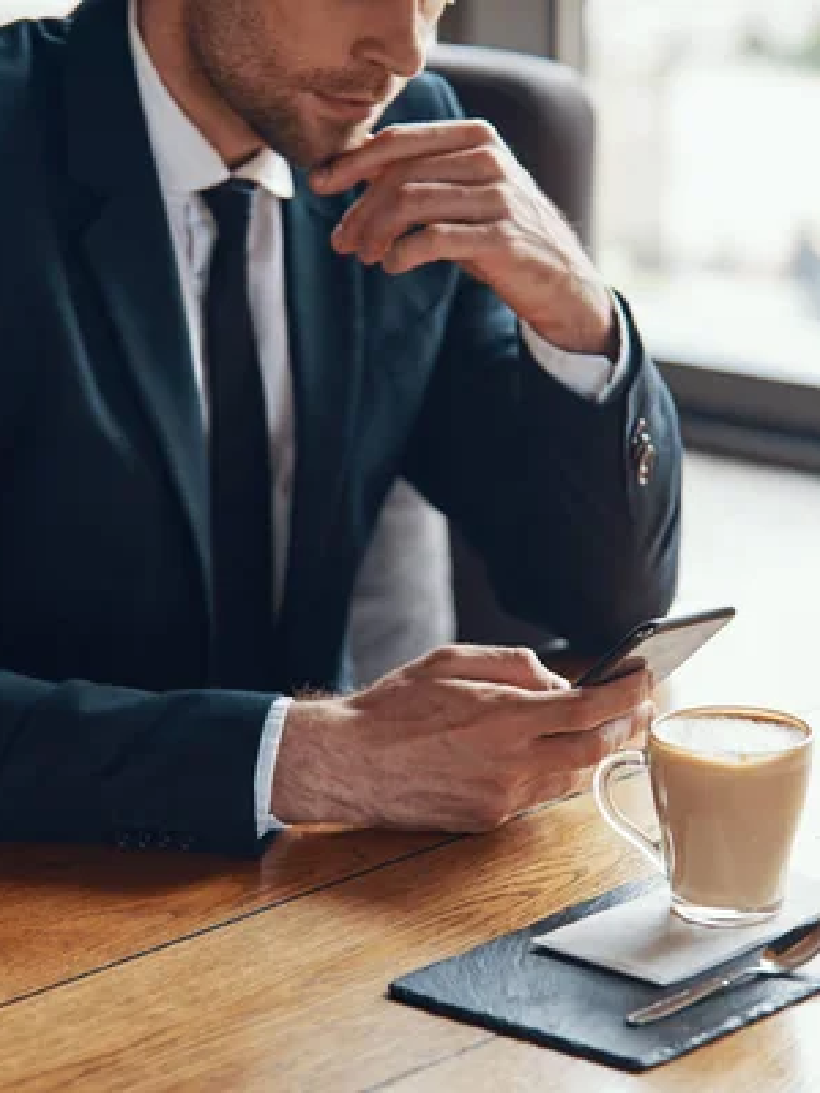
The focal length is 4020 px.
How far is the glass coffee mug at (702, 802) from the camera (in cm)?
197.3
